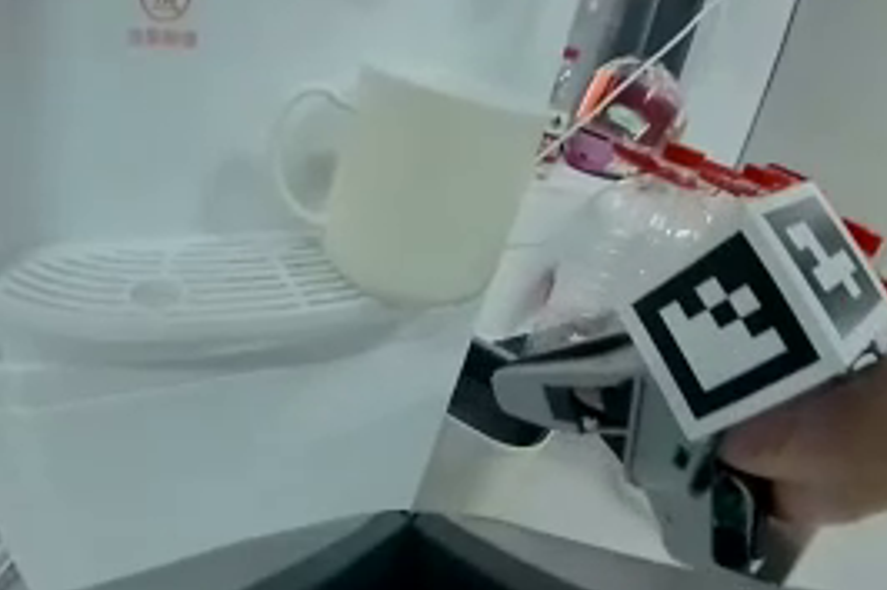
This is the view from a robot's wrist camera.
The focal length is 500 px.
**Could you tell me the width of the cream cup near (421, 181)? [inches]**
4.2 inches wide.

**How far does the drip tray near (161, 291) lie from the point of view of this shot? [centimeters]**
Roughly 18.7 centimeters.

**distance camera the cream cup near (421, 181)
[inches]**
That's 7.4 inches.

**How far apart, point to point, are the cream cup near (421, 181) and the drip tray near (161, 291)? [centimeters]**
11.1 centimeters or so.

